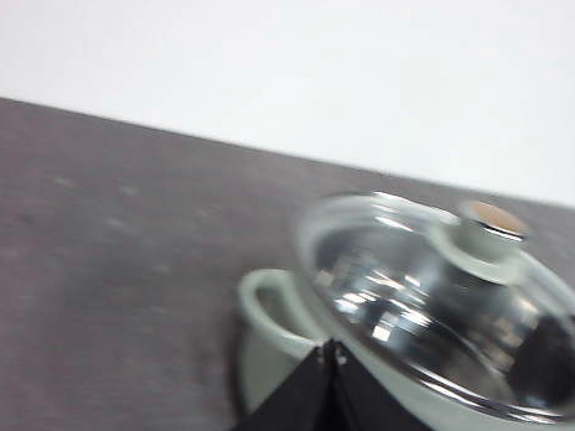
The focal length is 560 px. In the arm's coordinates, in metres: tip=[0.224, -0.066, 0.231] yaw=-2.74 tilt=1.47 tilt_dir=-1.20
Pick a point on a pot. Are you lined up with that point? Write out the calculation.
Pot: pixel (285, 322)
Spot straight below the gripper: below the image
Error right in the image ≈ 0.010 m
Error up in the image ≈ 0.174 m
Image right, in the arm's axes = (cos(yaw), sin(yaw)) = (cos(-2.74), sin(-2.74)) = (-0.920, -0.391)
Image up, in the arm's axes = (-sin(yaw), cos(yaw)) = (0.391, -0.920)
Move = error right × image right + error up × image up = 0.010 × (-0.920, -0.391) + 0.174 × (0.391, -0.920) = (0.059, -0.164) m
Goal = tip + move = (0.224, -0.066) + (0.059, -0.164) = (0.283, -0.230) m
Distance to move = √(0.059² + (-0.164)²) = 0.174 m
Lined up (within 0.02 m)? 0.174 ≥ 0.02, so no
